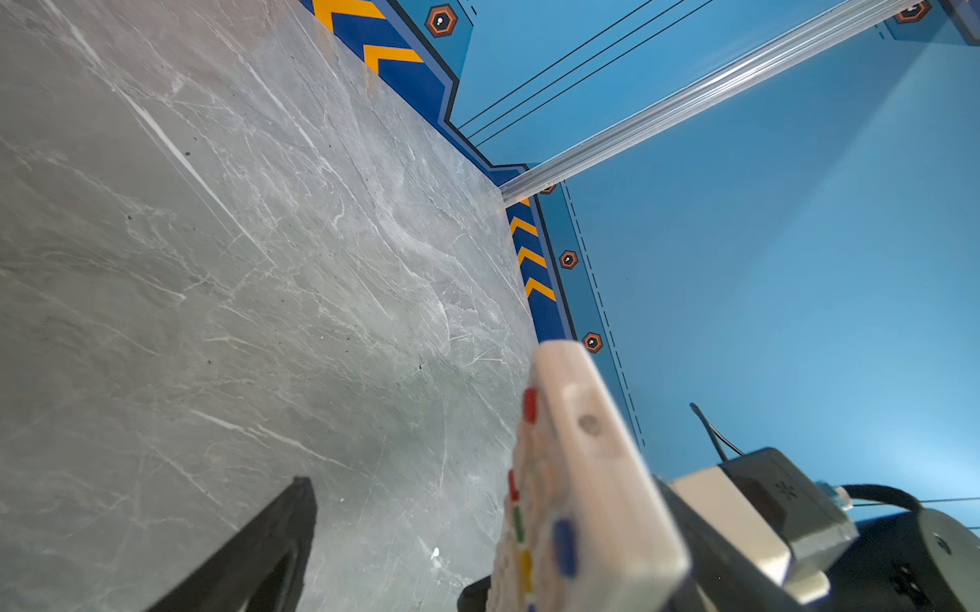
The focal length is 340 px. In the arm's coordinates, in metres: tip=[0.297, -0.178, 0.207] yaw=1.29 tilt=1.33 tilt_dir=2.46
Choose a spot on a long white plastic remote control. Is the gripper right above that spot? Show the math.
Long white plastic remote control: pixel (590, 549)
Where the gripper would land: (149, 536)
Offset right in the picture ≈ -0.026 m, after correcting for the viewing angle (in raw pixels, the point is right of the landing spot)
Offset up in the picture ≈ -0.013 m
Picture right, in the arm's axes = (cos(yaw), sin(yaw)) = (cos(1.29), sin(1.29)) = (0.277, 0.961)
Picture up, in the arm's axes = (-sin(yaw), cos(yaw)) = (-0.961, 0.277)
Move = offset right * picture right + offset up * picture up = -0.026 * (0.277, 0.961) + (-0.013) * (-0.961, 0.277) = (0.005, -0.029) m
Goal = tip + move = (0.297, -0.178) + (0.005, -0.029) = (0.302, -0.207) m
Distance to move = sqrt(0.005^2 + (-0.029)^2) = 0.029 m
Lined up (within 0.02 m)? 0.029 >= 0.02, so no
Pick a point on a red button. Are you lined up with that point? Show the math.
Red button: pixel (529, 391)
Where the gripper would land: (149, 536)
Offset right in the picture ≈ -0.013 m, after correcting for the viewing angle (in raw pixels, the point is right of the landing spot)
Offset up in the picture ≈ 0.019 m
Picture right, in the arm's axes = (cos(yaw), sin(yaw)) = (cos(1.29), sin(1.29)) = (0.277, 0.961)
Picture up, in the arm's axes = (-sin(yaw), cos(yaw)) = (-0.961, 0.277)
Move = offset right * picture right + offset up * picture up = -0.013 * (0.277, 0.961) + 0.019 * (-0.961, 0.277) = (-0.022, -0.007) m
Goal = tip + move = (0.297, -0.178) + (-0.022, -0.007) = (0.275, -0.185) m
Distance to move = sqrt((-0.022)^2 + (-0.007)^2) = 0.023 m
Lined up (within 0.02 m)? 0.023 >= 0.02, so no
